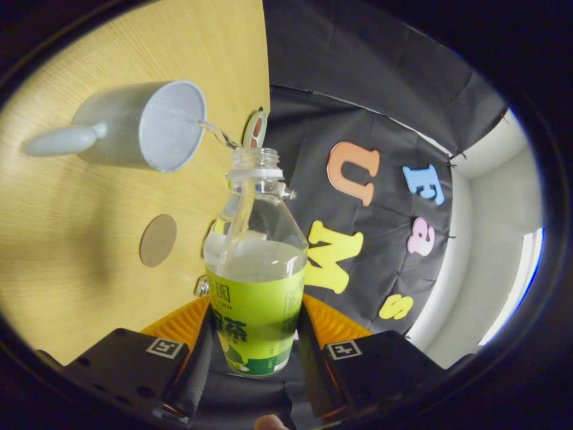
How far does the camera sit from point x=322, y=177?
Around 0.86m.

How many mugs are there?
There is one mug.

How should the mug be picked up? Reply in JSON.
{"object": "mug", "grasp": "by the handle", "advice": "keep it upright and move slowly to avoid spilling"}

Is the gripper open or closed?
Closed around a bottle.

